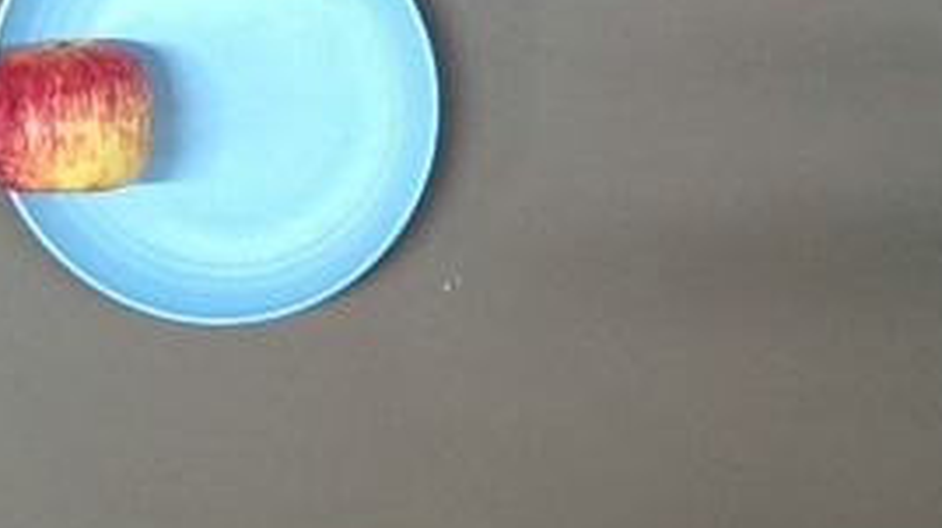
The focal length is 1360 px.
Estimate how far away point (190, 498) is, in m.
0.650
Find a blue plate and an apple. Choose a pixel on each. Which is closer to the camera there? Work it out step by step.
Blue plate: pixel (267, 103), depth ≈ 61.1 cm
Apple: pixel (64, 117), depth ≈ 54.8 cm
Depths: 54.8 < 61.1
Answer: apple
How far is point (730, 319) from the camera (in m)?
0.624
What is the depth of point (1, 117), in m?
0.551
